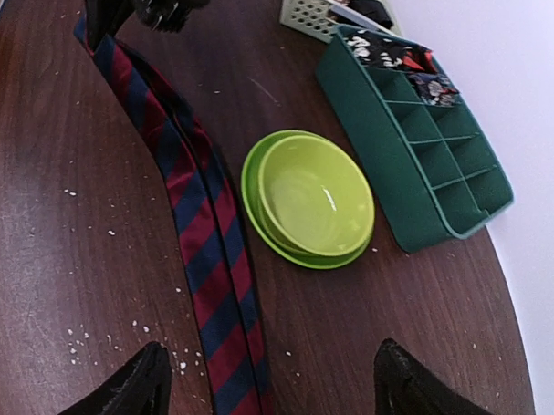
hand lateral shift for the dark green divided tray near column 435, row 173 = 228 mm to the right
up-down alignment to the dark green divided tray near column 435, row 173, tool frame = 40 mm down
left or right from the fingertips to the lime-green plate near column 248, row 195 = Left
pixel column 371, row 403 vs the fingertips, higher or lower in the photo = Lower
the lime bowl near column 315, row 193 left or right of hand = Right
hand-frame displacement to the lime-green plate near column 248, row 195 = 18 mm to the left; 25 mm down; 190 mm forward
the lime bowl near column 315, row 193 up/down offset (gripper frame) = 36 mm down
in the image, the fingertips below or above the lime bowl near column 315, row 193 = Below
